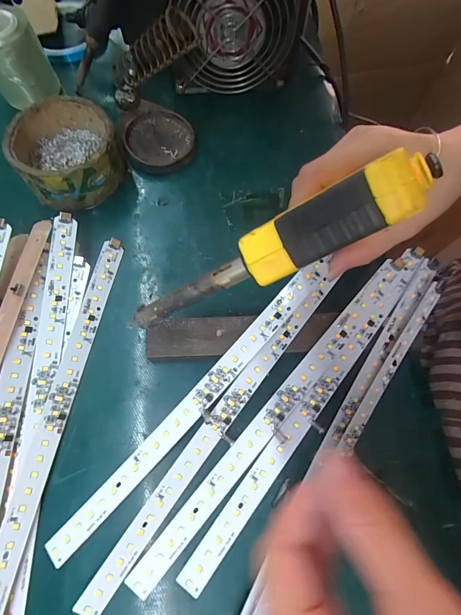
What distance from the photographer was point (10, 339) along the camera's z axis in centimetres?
23.4

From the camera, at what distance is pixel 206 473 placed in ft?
0.729

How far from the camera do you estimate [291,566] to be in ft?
0.394

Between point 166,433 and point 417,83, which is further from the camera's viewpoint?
point 417,83

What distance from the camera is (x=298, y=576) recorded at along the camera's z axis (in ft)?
0.385

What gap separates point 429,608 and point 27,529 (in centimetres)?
22.5

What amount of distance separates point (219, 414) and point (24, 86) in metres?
0.349

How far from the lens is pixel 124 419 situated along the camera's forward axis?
0.775 ft

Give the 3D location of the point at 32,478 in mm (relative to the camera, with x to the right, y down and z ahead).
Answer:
(-133, 115, 217)

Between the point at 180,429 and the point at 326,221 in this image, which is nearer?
the point at 326,221

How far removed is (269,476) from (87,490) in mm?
125

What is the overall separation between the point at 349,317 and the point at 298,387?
0.210ft

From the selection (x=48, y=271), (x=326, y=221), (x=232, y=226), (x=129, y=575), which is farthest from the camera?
(x=232, y=226)

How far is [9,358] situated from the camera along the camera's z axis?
0.759 feet

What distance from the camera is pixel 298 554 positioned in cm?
12.3

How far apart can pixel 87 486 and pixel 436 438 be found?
0.252 meters

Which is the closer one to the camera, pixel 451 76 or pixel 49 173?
pixel 49 173

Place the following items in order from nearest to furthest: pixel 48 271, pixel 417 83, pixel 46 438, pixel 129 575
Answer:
pixel 129 575 → pixel 46 438 → pixel 48 271 → pixel 417 83

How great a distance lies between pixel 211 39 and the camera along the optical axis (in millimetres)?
286

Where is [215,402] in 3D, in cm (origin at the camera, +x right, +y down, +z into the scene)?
(-1.1, 6.7, 22.7)

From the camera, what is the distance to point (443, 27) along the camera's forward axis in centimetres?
73.3

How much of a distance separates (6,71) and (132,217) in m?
0.172

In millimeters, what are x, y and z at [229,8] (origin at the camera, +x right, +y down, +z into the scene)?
(-1, -243, 263)
